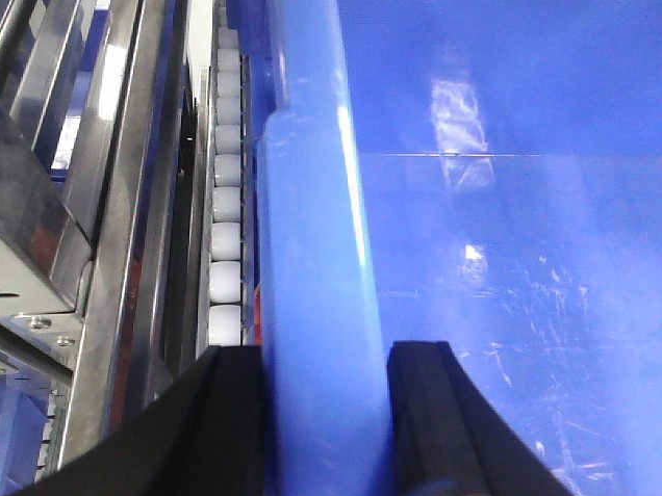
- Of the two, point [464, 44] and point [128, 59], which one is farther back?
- Point [128, 59].
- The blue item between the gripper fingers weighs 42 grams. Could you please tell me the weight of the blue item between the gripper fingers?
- 42 grams.
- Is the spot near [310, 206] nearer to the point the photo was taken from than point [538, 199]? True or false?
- True.
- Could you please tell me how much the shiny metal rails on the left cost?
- Can't tell from the photo.
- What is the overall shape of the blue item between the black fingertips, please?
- Long and narrow.
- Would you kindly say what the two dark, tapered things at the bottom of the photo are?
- Gripper fingers.
